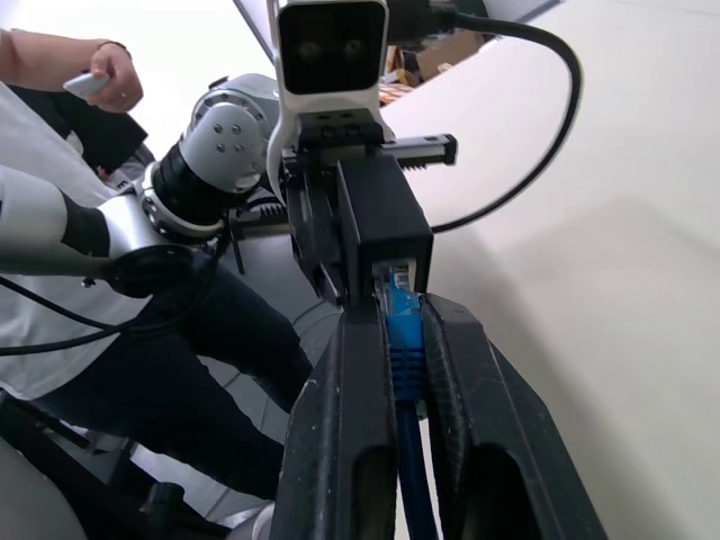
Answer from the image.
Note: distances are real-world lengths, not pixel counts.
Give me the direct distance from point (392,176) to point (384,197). About 0.012 meters.
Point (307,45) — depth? About 0.160 meters.
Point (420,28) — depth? About 0.170 meters.
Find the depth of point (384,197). About 0.126 meters.
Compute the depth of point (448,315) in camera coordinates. About 0.081 meters.
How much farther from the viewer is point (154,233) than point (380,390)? About 0.249 meters.
